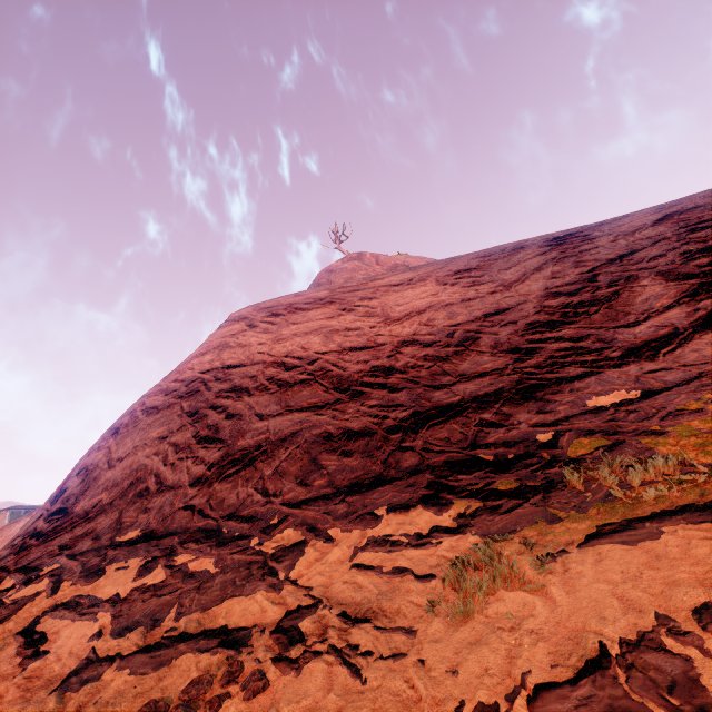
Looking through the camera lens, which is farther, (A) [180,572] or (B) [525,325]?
(B) [525,325]

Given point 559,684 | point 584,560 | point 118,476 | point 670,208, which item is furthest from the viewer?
point 670,208

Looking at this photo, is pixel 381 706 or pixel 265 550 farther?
pixel 265 550

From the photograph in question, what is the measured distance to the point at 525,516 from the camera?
2.58 metres

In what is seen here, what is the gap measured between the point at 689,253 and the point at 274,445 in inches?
315

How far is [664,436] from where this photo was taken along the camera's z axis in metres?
2.94

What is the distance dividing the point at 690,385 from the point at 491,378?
2.28m

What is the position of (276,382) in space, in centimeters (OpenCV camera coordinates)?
(-165, 54, 738)

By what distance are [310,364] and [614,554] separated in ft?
21.2

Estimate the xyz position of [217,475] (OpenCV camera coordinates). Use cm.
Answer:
(-202, 174, 519)

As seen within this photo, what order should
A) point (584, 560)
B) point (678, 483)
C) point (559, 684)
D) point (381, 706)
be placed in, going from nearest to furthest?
point (559, 684)
point (381, 706)
point (584, 560)
point (678, 483)

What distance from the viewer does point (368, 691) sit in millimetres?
1545

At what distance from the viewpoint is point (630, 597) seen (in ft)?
5.22

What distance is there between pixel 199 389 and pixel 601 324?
25.8 ft

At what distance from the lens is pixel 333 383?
268 inches

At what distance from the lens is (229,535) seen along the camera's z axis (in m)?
3.88

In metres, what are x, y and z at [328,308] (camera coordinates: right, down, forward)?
(-0.85, -1.47, 11.09)

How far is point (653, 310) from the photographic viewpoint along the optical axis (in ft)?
18.0

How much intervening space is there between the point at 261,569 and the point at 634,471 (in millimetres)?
3054

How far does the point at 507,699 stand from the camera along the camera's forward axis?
1316 millimetres

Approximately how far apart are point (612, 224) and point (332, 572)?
11.4 meters

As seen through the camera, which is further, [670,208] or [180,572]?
[670,208]

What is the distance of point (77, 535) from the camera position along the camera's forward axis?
513cm
